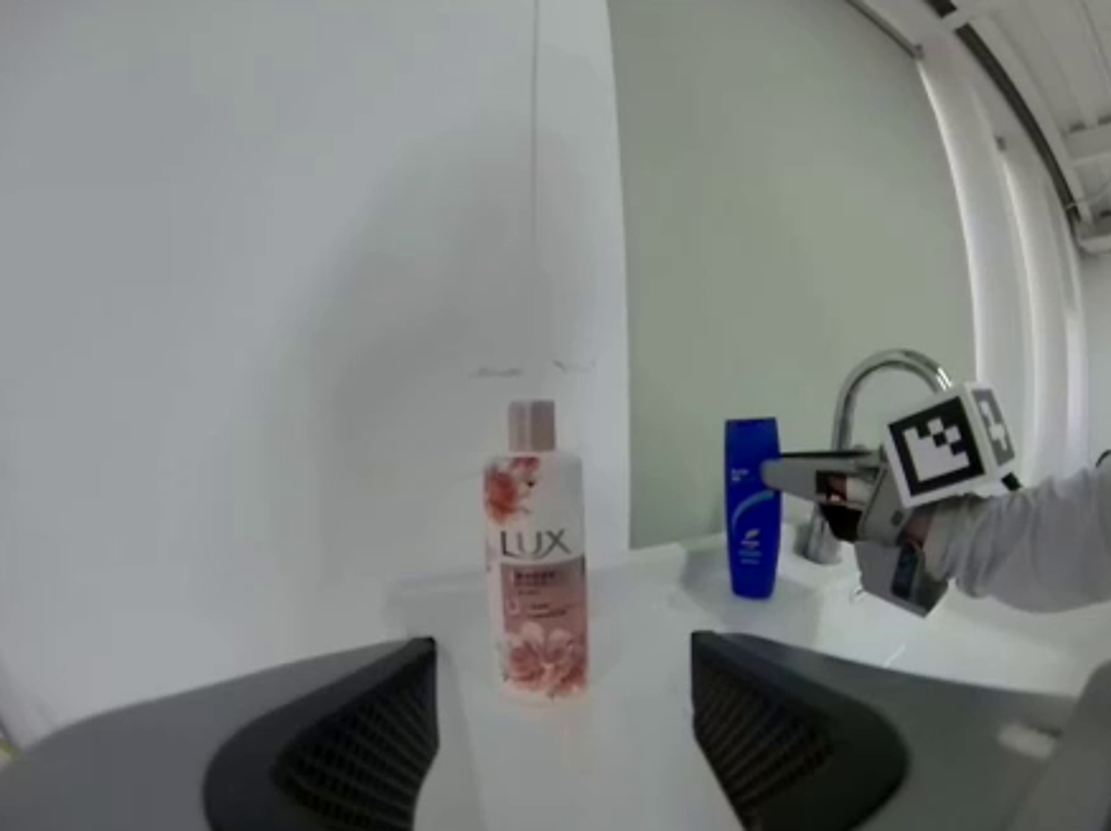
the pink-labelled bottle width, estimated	64 mm
